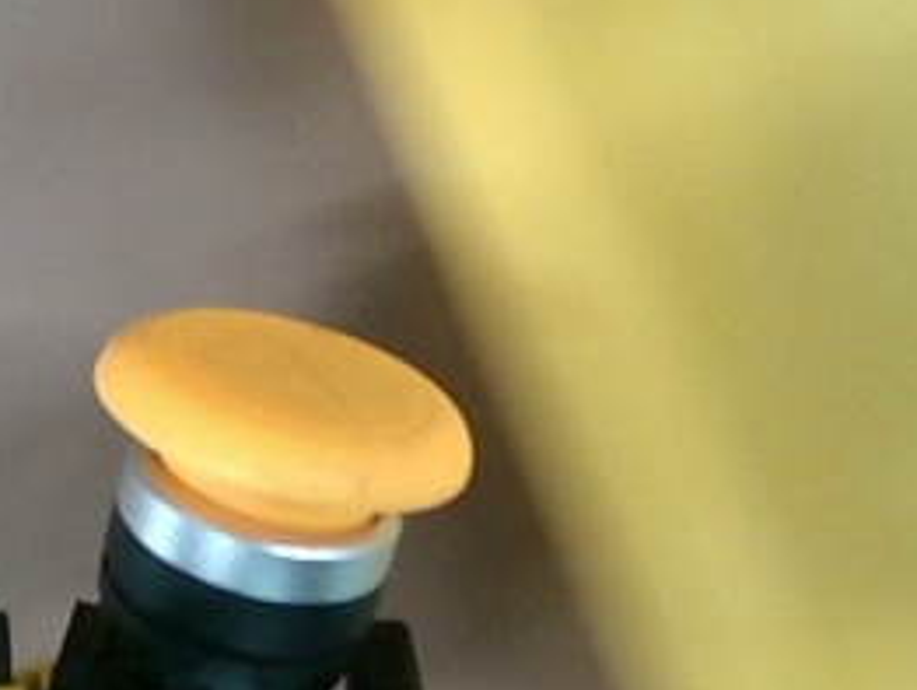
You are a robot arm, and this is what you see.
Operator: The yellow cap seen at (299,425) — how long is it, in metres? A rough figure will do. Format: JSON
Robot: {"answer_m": 0.04}
